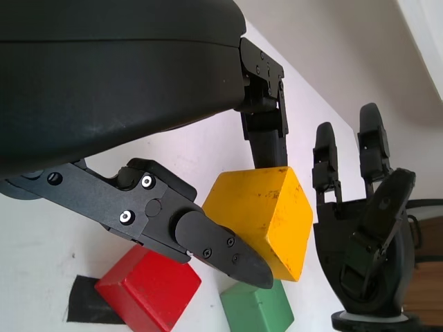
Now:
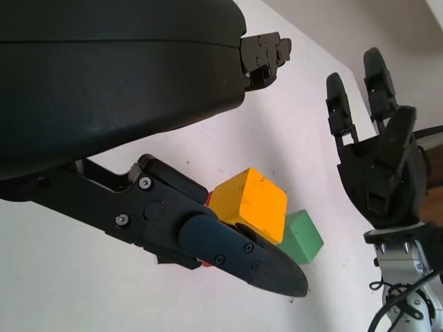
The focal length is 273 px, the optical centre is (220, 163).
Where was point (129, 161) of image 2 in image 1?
hidden
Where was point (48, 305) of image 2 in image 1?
out of view
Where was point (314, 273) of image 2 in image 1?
out of view
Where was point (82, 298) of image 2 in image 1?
out of view
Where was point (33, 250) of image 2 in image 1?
out of view
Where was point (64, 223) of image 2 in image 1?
out of view
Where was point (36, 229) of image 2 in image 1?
out of view
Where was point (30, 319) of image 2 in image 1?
out of view
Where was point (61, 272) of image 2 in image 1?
out of view
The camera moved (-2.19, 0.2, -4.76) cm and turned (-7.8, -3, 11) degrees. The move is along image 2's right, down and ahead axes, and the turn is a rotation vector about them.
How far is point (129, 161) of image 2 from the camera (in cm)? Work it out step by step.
Match in image 1: hidden, so can't triangulate
Estimated depth ≈ 25.5 cm
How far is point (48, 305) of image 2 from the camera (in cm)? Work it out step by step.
Match in image 1: out of view, so can't triangulate
Estimated depth ≈ 17.9 cm
